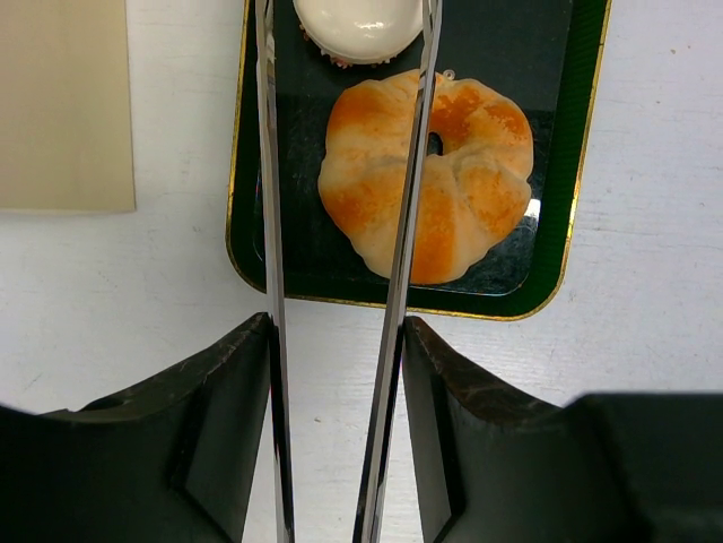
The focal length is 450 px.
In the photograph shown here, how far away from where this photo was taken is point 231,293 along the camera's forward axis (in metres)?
0.260

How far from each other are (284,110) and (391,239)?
3.87 inches

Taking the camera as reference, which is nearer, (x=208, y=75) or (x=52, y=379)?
(x=208, y=75)

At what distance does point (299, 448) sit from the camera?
27.2 centimetres

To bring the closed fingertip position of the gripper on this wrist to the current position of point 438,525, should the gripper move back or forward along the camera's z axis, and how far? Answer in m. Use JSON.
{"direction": "back", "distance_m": 0.063}

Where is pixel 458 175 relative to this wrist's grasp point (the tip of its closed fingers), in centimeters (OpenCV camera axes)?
(5.5, -6.4, 5.9)

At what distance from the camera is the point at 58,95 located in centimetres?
18.0

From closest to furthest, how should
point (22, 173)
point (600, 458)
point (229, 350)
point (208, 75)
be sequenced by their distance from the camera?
point (600, 458), point (229, 350), point (22, 173), point (208, 75)

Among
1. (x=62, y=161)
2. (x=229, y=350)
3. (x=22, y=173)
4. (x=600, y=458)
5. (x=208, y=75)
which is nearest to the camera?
(x=600, y=458)

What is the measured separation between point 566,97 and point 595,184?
5.3 centimetres

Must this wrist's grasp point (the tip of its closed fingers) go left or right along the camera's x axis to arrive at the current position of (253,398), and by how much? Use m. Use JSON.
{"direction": "left", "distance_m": 0.022}

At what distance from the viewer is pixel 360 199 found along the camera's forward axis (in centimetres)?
21.0

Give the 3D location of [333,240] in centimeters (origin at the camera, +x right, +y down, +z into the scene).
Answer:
(-1.1, -2.0, 25.3)

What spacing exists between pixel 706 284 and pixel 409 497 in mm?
223

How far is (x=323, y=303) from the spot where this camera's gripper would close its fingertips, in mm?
113

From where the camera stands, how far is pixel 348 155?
0.215m

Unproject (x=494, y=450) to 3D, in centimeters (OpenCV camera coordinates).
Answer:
(1.7, 2.1, 5.2)

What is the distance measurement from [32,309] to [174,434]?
248 millimetres

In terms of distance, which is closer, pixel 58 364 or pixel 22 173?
pixel 22 173

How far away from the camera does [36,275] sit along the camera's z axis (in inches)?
10.07

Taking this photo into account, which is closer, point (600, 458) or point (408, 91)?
point (600, 458)

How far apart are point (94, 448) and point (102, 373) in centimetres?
25.1

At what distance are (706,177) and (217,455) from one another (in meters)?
0.304

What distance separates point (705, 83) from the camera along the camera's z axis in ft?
0.821

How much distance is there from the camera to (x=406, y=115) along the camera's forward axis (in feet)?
0.721

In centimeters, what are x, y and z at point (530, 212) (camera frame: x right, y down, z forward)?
(10.1, -3.6, 25.3)

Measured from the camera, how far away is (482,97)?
22.3cm
